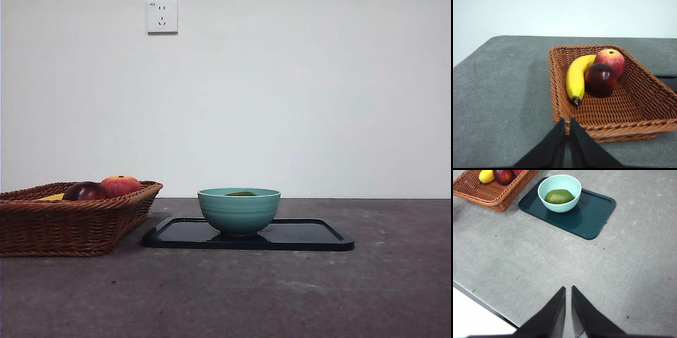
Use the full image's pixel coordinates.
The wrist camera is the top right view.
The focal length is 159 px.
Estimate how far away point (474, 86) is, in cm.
36.8
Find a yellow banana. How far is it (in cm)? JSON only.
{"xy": [575, 76], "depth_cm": 31.8}
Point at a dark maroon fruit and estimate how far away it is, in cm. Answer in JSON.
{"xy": [600, 79], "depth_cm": 30.1}
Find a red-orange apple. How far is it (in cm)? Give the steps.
Location: (611, 59)
Edges: (598, 52), (623, 69)
Apparent size = sqrt((623 - 598)^2 + (69 - 52)^2) = 30 px
Real size: about 6.7 cm
Depth = focal length * real size / apparent size = 159 * 6.7 / 30 = 35.5 cm
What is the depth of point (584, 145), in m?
0.082
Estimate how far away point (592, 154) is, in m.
0.074
